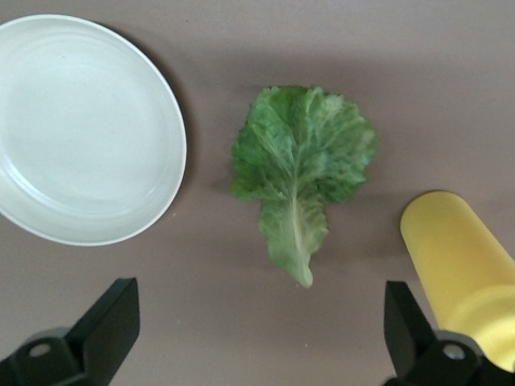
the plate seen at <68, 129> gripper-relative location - 18.3 cm left, then 4.5 cm up, then 20.6 cm forward
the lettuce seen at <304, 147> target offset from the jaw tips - 2.1 cm right, then 3.1 cm up, then 19.0 cm forward
